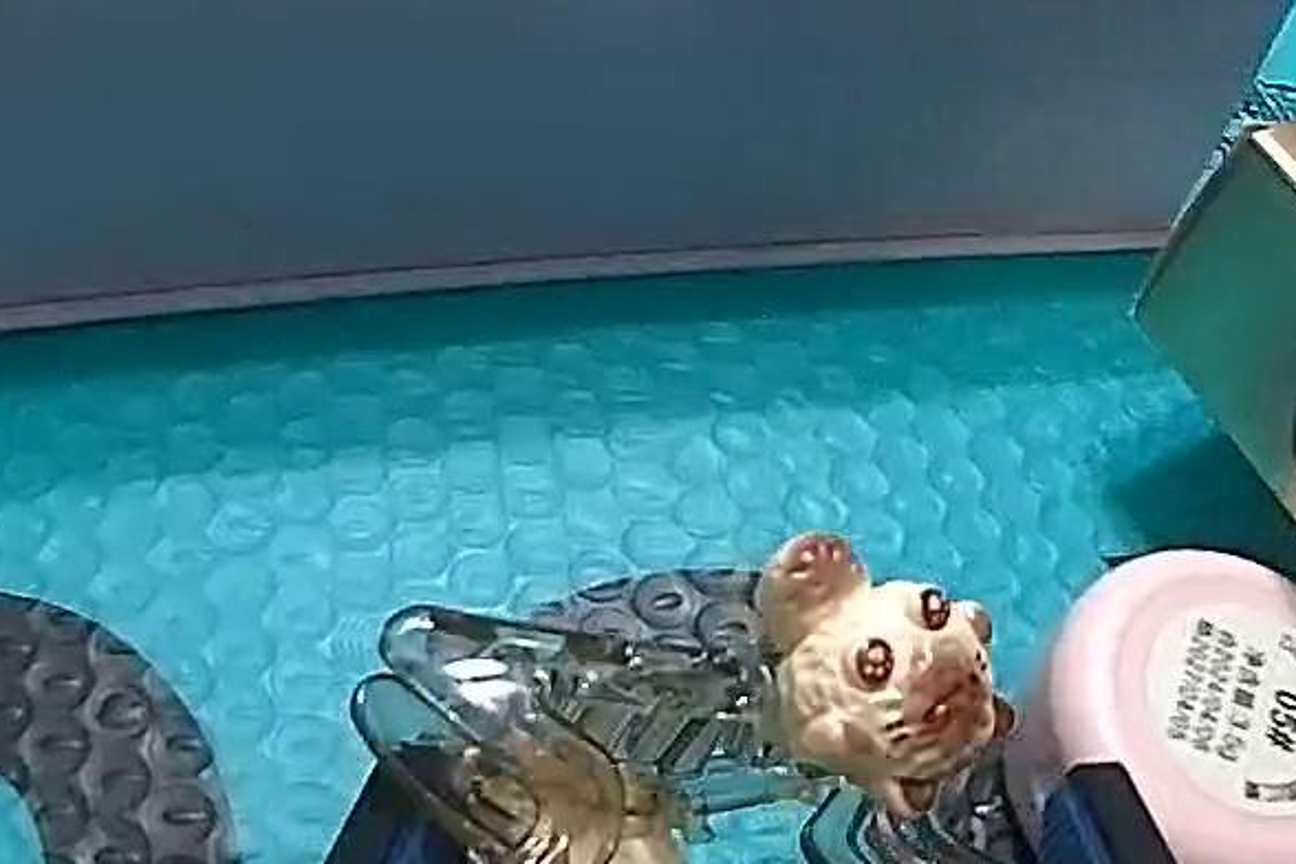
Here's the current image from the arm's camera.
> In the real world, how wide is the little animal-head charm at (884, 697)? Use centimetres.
About 2.1 centimetres
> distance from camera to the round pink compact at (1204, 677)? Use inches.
About 6.1 inches
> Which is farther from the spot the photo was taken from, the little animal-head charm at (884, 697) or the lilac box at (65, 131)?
The lilac box
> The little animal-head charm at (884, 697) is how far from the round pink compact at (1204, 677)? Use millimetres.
About 71 millimetres
